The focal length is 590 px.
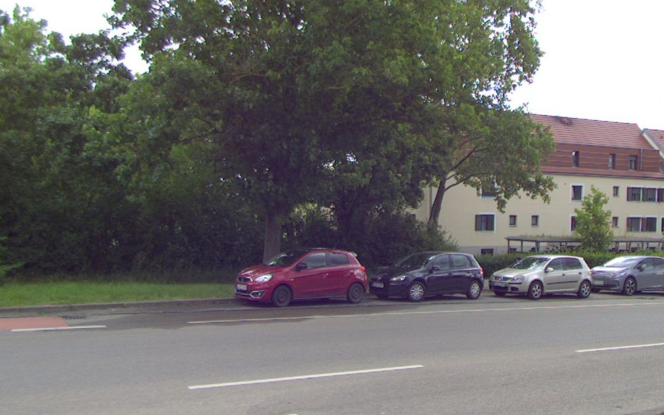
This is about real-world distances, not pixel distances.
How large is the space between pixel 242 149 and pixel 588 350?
11663 mm

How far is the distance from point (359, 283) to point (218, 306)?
172 inches

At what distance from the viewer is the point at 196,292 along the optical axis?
52.3 feet

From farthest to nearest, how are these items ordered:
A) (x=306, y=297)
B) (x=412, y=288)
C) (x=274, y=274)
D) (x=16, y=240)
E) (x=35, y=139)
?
(x=35, y=139), (x=16, y=240), (x=412, y=288), (x=306, y=297), (x=274, y=274)

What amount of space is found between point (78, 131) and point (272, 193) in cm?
669

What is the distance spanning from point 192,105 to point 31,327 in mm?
6975

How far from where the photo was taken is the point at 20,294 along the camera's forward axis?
1398 cm

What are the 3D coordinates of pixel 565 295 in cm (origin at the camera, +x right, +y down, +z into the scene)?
(792, 285, 1968)

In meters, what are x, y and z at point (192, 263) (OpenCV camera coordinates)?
(-5.61, 2.21, 24.17)

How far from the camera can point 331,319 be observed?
474 inches

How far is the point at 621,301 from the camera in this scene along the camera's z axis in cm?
1704

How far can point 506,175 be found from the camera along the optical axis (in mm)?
31861

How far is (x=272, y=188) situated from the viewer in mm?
17868

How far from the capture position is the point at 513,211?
51.7 metres

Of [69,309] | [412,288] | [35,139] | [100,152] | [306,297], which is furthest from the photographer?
[35,139]

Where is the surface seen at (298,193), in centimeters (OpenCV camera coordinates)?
(-99, -40, 1820)

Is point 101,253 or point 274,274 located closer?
point 274,274

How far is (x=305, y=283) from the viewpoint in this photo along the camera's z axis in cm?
1551

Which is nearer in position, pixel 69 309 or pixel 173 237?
pixel 69 309

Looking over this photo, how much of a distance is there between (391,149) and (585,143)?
40.9m

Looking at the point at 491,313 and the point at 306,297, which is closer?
the point at 491,313

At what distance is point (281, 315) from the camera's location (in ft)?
40.2

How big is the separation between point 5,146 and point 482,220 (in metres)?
38.5
